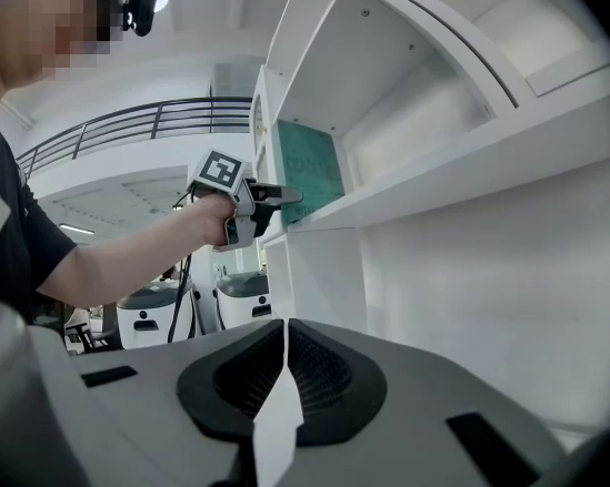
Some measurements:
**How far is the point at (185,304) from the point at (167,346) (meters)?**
Roughly 1.278 meters in a straight line.

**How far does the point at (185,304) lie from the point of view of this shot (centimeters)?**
98.8 centimeters, roughly.

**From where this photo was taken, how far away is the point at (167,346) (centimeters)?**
It's roughly 5.7 centimeters from the lens.

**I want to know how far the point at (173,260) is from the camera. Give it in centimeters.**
About 20.1 centimeters from the camera.

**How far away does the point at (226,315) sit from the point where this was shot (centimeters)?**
I'd say 103.1 centimeters.

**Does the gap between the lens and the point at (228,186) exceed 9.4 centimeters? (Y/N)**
Y

